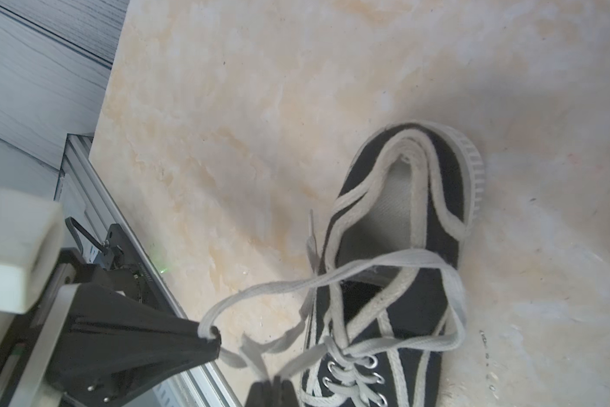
20 millimetres forward along the gripper axis — would that still leave it short of the shoe @ (385, 322)?
=> yes
If the jaws kept going straight ahead, would they pass within 36 millimetres of the shoe @ (385, 322)?
=> no
